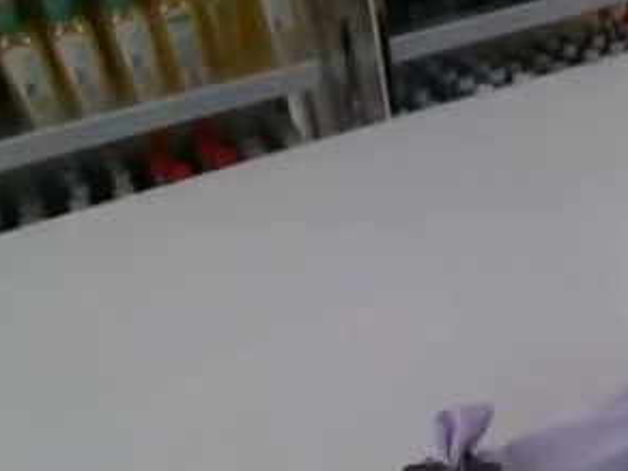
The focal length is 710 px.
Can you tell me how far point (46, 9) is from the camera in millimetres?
1014

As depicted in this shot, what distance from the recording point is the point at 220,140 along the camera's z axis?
1246 mm

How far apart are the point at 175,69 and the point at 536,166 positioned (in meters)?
0.70

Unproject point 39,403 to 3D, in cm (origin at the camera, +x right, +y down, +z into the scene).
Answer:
(-14.0, 8.7, 38.0)

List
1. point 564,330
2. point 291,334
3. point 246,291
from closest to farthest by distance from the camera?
point 564,330 < point 291,334 < point 246,291

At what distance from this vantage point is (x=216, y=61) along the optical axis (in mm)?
1108

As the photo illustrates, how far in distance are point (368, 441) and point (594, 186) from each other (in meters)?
0.27

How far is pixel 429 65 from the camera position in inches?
54.62

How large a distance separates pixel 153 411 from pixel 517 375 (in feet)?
0.58

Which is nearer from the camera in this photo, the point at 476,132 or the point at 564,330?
the point at 564,330

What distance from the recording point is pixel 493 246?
0.43 metres

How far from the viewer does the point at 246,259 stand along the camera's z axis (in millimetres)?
471

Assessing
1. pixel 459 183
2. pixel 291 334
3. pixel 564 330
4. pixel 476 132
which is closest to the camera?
pixel 564 330

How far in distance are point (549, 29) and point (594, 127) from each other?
1.04 meters

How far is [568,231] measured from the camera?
0.43 meters

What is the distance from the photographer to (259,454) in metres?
0.31

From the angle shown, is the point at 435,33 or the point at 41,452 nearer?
the point at 41,452

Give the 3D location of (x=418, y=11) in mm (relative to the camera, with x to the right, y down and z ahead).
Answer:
(174, -363, 1185)

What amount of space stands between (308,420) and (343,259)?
143mm

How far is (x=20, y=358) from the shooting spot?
1.376 feet

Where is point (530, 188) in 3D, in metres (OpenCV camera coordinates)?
(0.151, -0.033, 0.486)

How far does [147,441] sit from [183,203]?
0.26m

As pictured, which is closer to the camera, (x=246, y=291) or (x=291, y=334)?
(x=291, y=334)
